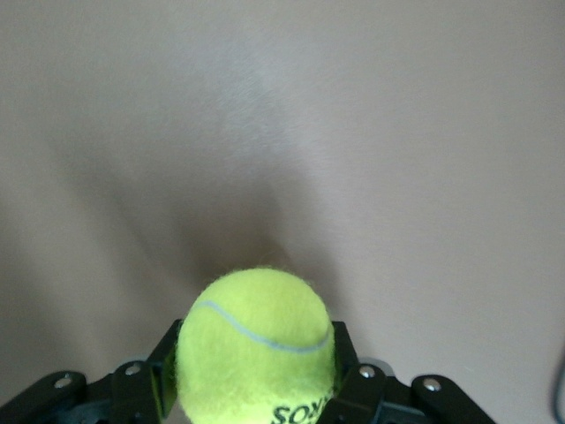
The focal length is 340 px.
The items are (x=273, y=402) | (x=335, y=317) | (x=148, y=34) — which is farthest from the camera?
(x=335, y=317)

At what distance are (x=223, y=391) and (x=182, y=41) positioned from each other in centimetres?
15.8

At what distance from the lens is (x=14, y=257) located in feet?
0.566

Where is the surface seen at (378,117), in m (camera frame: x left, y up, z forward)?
(-0.050, 0.051, 0.182)

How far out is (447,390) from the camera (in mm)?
100

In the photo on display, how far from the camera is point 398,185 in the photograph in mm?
187

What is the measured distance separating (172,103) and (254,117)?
1.64 inches

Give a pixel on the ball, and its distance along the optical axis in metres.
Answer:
(257,339), 0.122 metres

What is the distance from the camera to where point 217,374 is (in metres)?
0.118

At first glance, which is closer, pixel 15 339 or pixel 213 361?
pixel 213 361

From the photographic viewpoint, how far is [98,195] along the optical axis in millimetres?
173

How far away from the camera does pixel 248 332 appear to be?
0.405 feet

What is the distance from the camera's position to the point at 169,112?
0.171 meters

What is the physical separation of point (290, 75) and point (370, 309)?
0.135m

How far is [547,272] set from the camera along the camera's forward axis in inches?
7.98

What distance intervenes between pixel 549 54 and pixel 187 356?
0.779ft

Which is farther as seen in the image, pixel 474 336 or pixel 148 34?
pixel 474 336

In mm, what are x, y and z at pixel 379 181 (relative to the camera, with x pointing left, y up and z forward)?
(-51, 17, 186)
